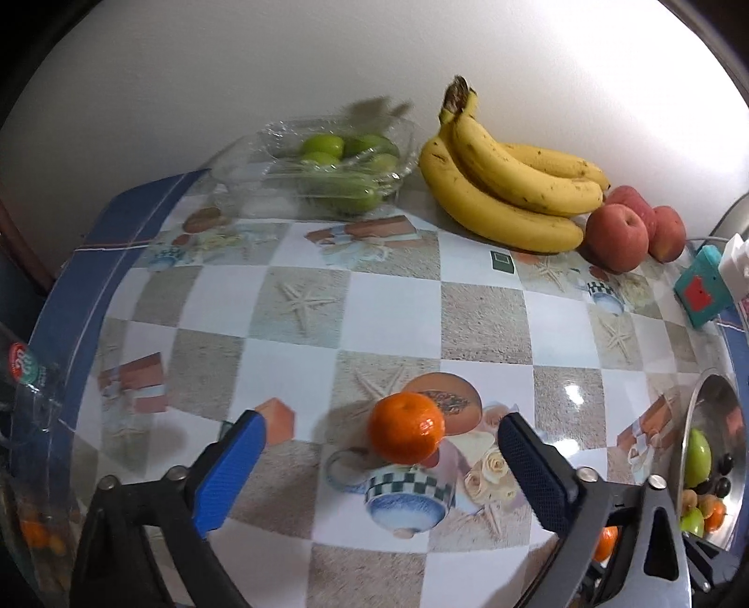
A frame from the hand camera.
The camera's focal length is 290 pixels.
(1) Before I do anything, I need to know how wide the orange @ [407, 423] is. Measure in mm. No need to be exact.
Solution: Around 39 mm
